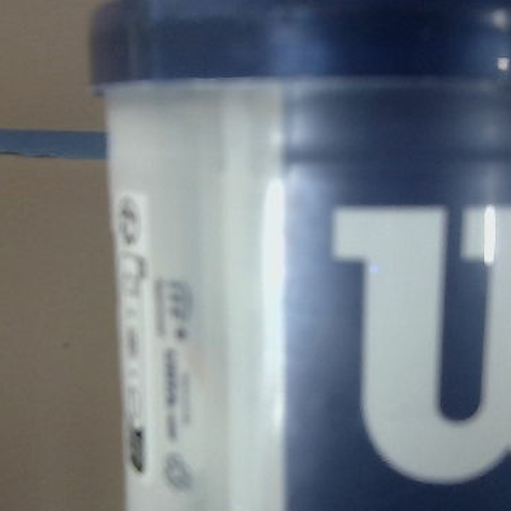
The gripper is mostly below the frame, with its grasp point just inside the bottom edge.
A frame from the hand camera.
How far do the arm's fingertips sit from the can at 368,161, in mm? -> About 104 millimeters straight-line.
